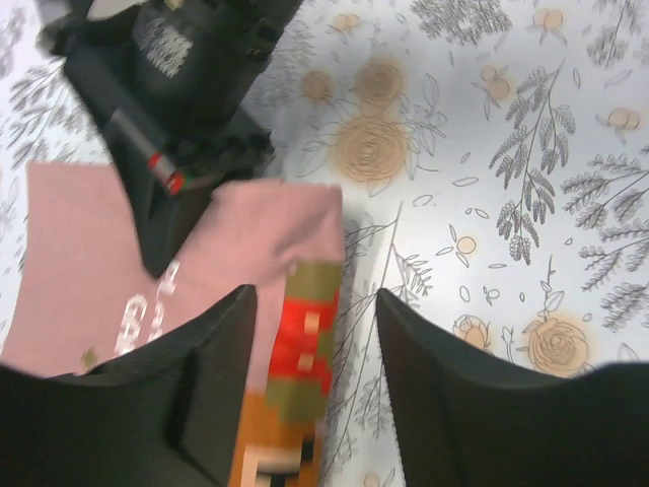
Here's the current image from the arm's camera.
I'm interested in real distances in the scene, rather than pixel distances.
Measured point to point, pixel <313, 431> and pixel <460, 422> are 0.139 m apart.
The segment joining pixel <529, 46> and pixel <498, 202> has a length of 0.091 m.
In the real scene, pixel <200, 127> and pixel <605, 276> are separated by 0.208 m, point to point.
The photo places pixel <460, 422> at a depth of 0.062 m.
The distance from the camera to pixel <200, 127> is 0.188 m.
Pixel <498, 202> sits 0.209 m from the camera.
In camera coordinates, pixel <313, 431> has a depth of 0.185 m.
